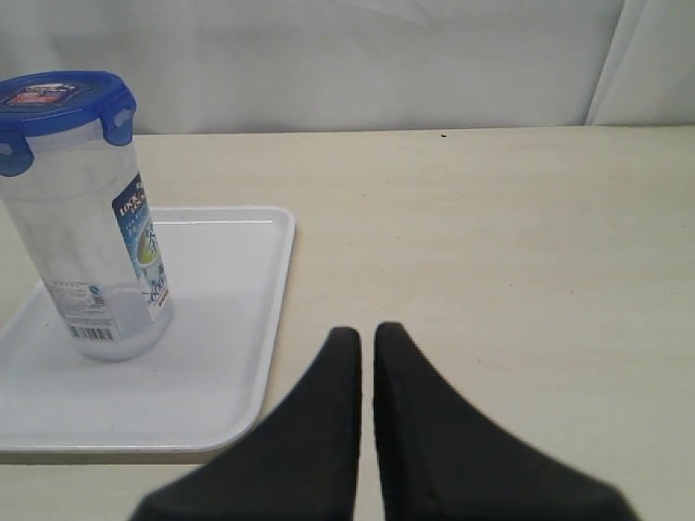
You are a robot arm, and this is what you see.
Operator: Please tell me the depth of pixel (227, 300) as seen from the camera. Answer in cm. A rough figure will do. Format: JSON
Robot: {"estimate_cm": 42}
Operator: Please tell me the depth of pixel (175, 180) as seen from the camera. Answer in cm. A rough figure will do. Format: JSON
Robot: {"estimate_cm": 58}
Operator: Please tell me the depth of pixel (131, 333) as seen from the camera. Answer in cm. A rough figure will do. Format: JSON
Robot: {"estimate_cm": 37}
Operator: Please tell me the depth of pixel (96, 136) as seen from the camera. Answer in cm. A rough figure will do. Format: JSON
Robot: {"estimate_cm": 28}
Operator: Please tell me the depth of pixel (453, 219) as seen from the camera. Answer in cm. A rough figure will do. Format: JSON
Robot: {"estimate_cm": 51}
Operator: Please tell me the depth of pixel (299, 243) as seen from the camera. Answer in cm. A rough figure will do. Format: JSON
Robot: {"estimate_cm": 48}
